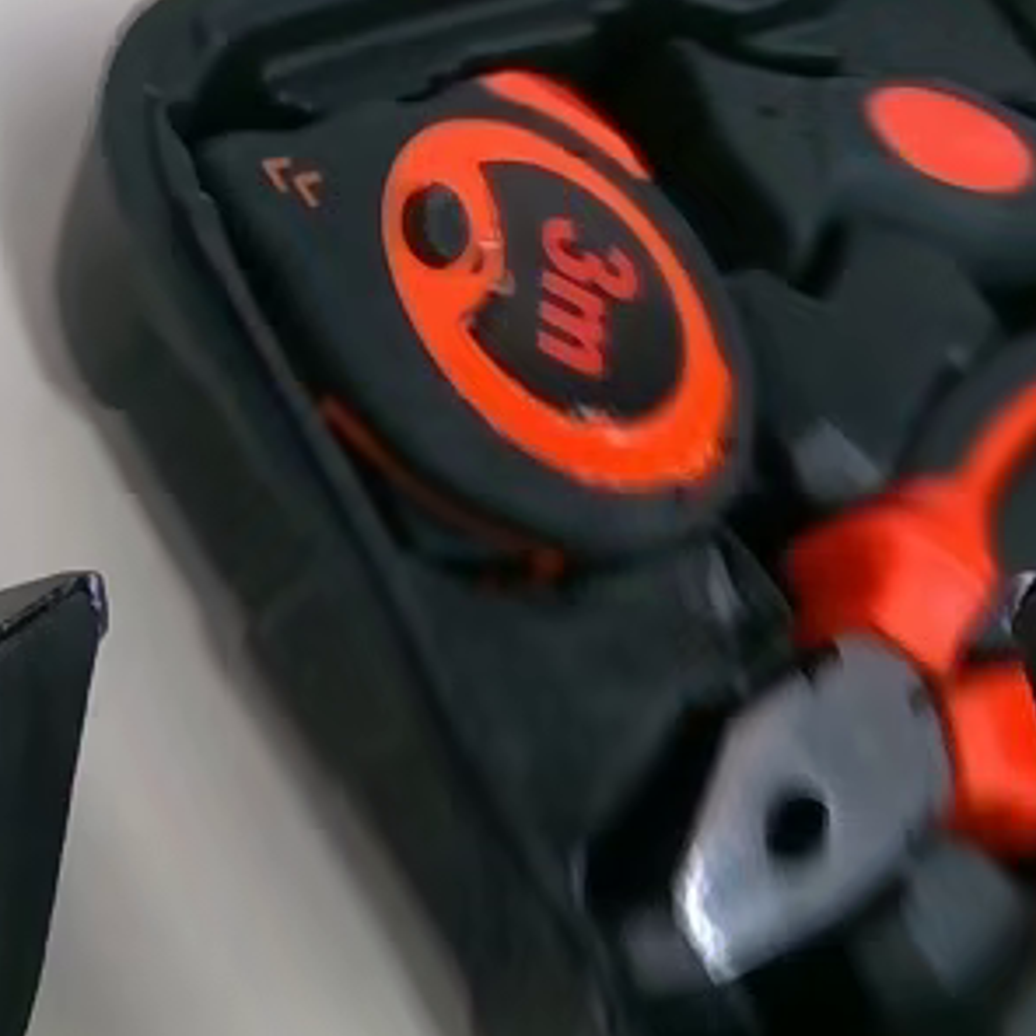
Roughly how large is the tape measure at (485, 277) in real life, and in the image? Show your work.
Physical span ~ 5.8 cm
Edge pixels: (397, 101), (624, 555)
Apparent span = sqrt((624 - 397)**2 + (555 - 101)**2) = 508 px
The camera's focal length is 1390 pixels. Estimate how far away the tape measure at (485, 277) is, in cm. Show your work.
Distance = focal length * physical span / apparent span = 1390 * 5.8 / 508 = 15.9 cm
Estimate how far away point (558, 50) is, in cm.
19.0
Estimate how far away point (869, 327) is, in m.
0.197
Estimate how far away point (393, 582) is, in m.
0.131
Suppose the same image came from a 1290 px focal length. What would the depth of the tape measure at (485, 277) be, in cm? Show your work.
Distance = focal length * physical span / apparent span = 1290 * 5.8 / 508 = 14.7 cm
